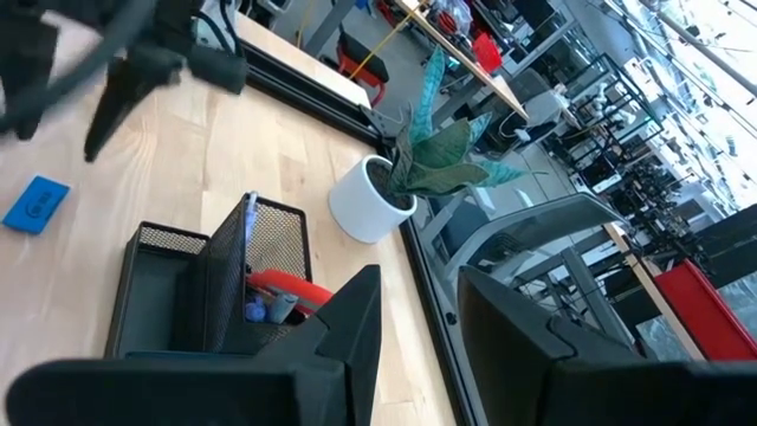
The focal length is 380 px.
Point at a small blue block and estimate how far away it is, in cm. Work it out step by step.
Pixel: (27, 218)
Opposite edges: (19, 230), (51, 181)
Size in pixels = √((51 − 19)² + (230 − 181)²) = 59 px
True size ≈ 4.2 cm
Depth = focal length × true size ÷ size in pixels = 380 × 4.2 ÷ 59 = 27.1 cm
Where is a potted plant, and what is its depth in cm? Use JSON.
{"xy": [432, 170], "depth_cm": 40.9}
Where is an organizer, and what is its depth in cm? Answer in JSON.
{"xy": [180, 299], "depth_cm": 30.2}
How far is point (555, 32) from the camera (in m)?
4.318
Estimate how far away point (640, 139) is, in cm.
444.4
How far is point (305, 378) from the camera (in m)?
0.038
